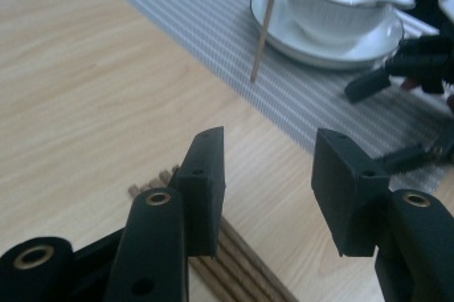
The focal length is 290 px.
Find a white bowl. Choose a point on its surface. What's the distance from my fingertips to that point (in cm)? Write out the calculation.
Where the fingertips would meet: pixel (268, 162), depth ≈ 11.4 cm
White bowl: pixel (335, 20), depth ≈ 27.6 cm
Forward = object depth - fingertip depth = 27.6 - 11.4 = 16.2 cm
Right of the fingertips ≈ 7.9 cm
Down from the fingertips ≈ -12.6 cm
Straight-line distance = √(forward² + right² + down²) = √(16.2² + 7.9² + (-12.6)²) = 22.0 cm
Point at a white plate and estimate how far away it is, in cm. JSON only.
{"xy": [324, 60], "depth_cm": 28.1}
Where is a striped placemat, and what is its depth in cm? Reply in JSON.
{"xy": [201, 13], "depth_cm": 36.2}
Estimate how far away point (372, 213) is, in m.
0.076
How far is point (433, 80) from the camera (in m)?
0.246
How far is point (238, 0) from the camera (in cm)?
39.0
